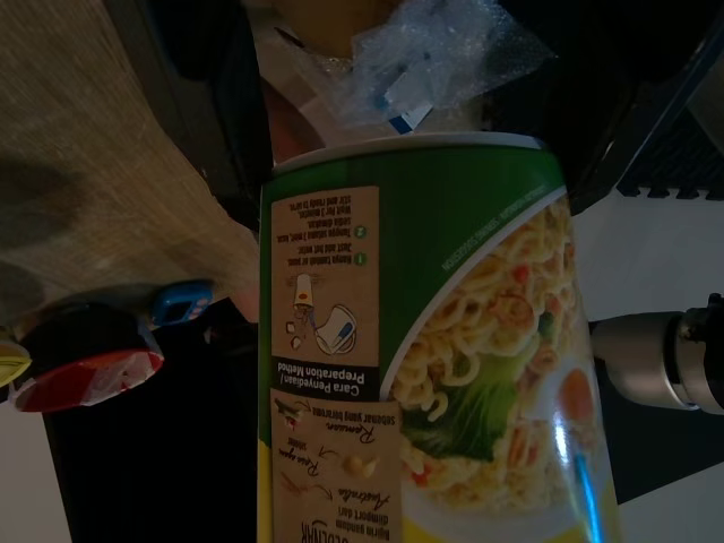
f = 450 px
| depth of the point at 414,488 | 7 cm |
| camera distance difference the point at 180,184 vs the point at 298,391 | 29 cm |
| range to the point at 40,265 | 38 cm |
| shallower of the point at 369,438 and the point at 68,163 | the point at 369,438 |
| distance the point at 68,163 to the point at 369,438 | 32 cm |
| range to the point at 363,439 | 7 cm |
